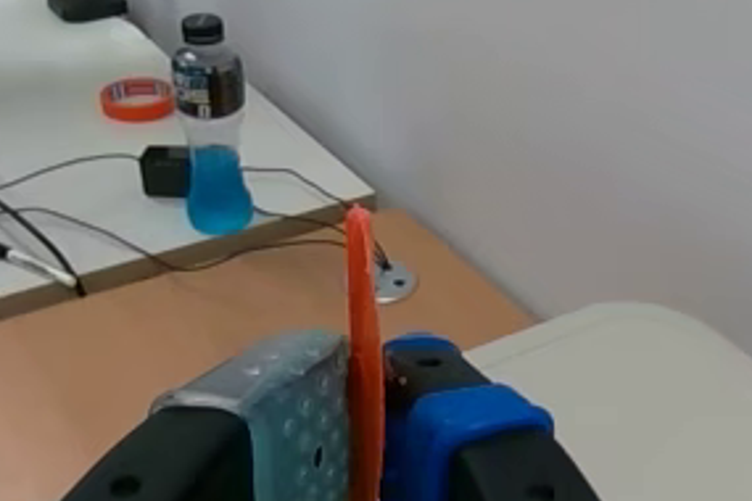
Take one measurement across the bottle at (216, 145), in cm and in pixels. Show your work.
Real size ≈ 22.7 cm
Endpoints: (201, 13), (226, 233)
Apparent size = √((226 − 201)² + (233 − 13)²) = 221 px
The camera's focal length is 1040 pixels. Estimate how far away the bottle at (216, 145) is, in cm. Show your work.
Distance from the camera = focal length × real size ÷ apparent size = 1040 × 22.7 ÷ 221 = 106.8 cm
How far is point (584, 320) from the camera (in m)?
0.659
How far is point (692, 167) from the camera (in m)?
0.788
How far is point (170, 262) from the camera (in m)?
1.049
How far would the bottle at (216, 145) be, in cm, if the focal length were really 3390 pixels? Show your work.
Distance from the camera = focal length × real size ÷ apparent size = 3390 × 22.7 ÷ 221 = 348.2 cm
